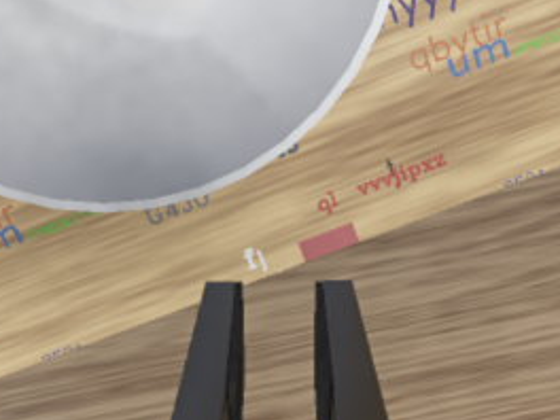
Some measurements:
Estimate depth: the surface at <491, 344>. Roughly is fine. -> Roughly 34 centimetres
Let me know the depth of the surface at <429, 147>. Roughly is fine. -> Roughly 31 centimetres
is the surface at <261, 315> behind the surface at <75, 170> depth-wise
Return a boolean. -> True
